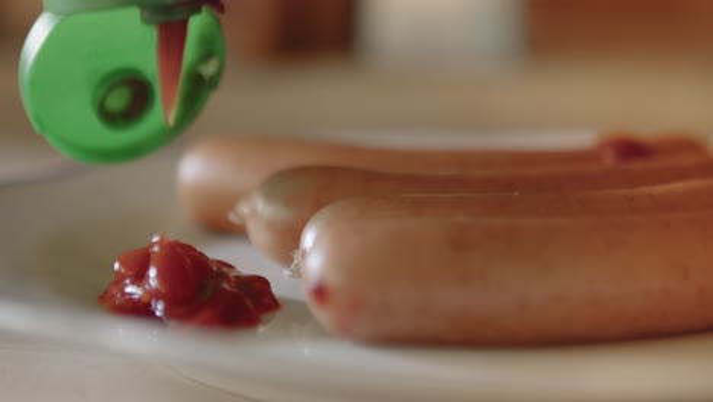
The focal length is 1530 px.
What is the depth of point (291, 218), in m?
0.328
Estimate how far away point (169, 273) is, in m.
0.305
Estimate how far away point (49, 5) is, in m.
0.314
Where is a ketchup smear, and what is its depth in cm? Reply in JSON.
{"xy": [186, 288], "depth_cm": 30.4}
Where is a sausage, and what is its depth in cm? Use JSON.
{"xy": [268, 157], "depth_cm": 38.3}
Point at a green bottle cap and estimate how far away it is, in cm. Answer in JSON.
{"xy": [111, 81], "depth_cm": 32.7}
